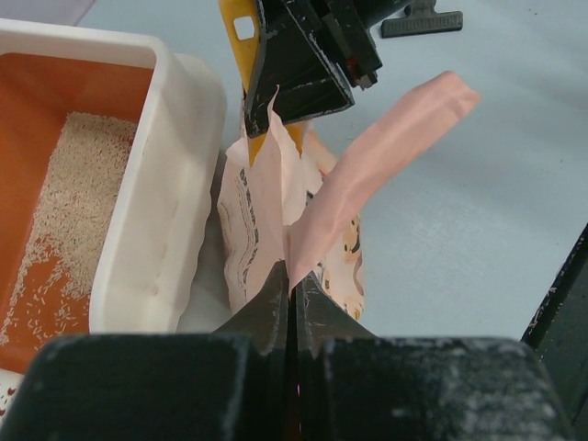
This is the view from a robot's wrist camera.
Query: How far into the scene is the spot at pixel x=187, y=58, counting from the camera?
a: 0.356 meters
b: 0.562 meters
Result: a
Query: Say the depth of the spot at pixel x=305, y=117.
a: 0.072 meters
b: 0.416 meters
c: 0.231 meters
d: 0.129 meters
Result: c
Query: Please identify which of the spot at pixel x=402, y=178 and the spot at pixel x=112, y=398 is nearest the camera.
a: the spot at pixel x=112, y=398
b: the spot at pixel x=402, y=178
Result: a
Query: Less than 0.7 meters from the camera: is that where the spot at pixel x=525, y=87 is?
a: No
b: Yes
Result: b
Query: Estimate the distance from the camera to the spot at pixel x=536, y=309.
a: 0.385 meters
b: 0.181 meters
c: 0.819 meters
Result: a
